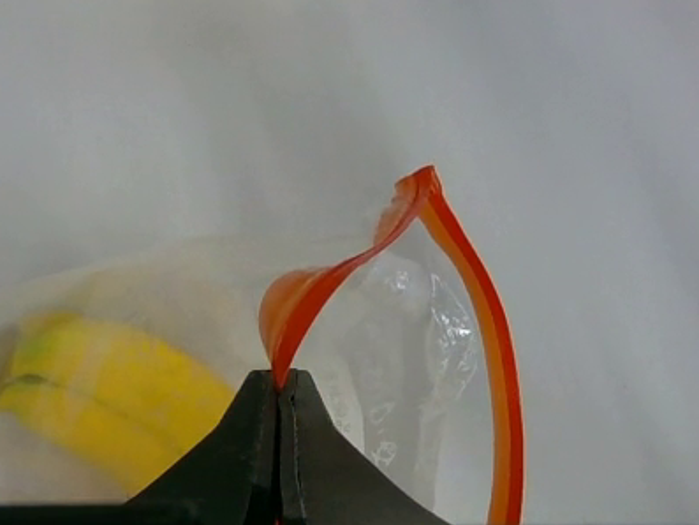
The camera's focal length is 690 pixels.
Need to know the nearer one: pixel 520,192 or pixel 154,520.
pixel 154,520
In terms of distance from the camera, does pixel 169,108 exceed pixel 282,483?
yes
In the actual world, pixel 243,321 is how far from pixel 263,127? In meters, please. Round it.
0.13 m
